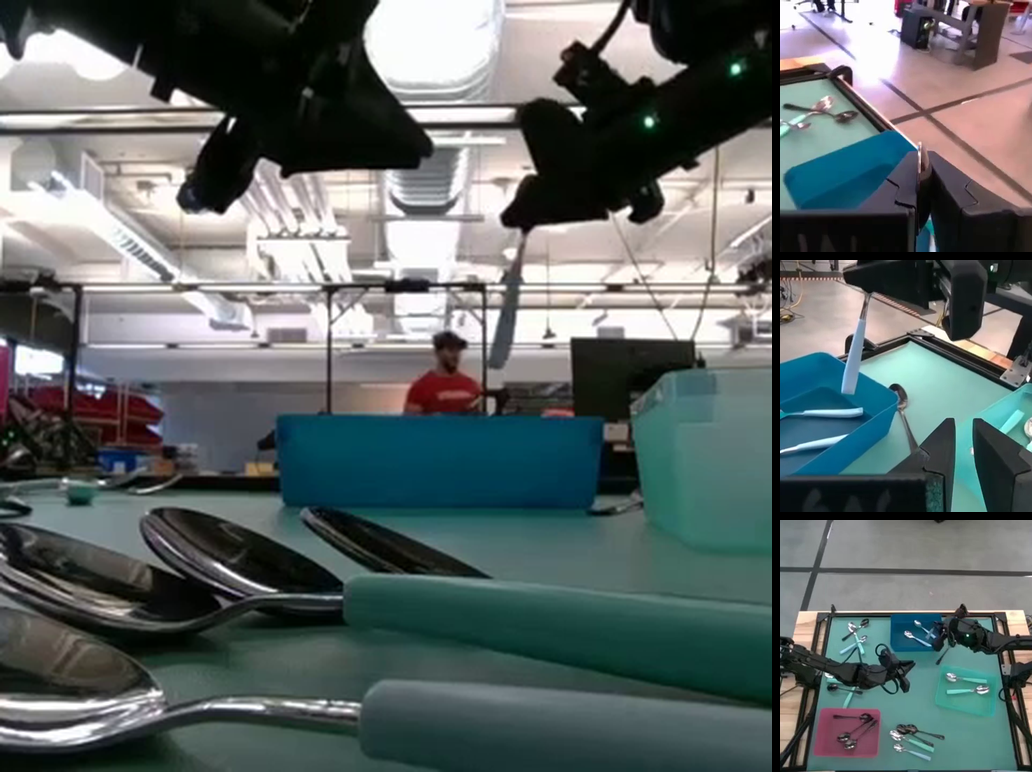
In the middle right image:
Q1. Work out how far the dark-handled spoon at (x=902, y=411) is from the spot at (x=888, y=468).
A1. 11.7 cm

Q2. Checking: how far is the dark-handled spoon at (x=902, y=411) from my camera right now?
A2. 41.4 cm

Q3. Would you say the spot at (x=877, y=424) or the spot at (x=819, y=407) is farther from the camera?
A3. the spot at (x=819, y=407)

Q4. Is the spot at (x=888, y=468) less than 48 cm from the camera? Yes or no?
A4. yes

Q5. Is the spot at (x=870, y=404) nearer than 25 cm to the camera or not? Yes or no?
A5. no

Q6. Does the camera see the spot at (x=877, y=329) from a shorter distance than the spot at (x=790, y=358)? Yes or no?
A6. no

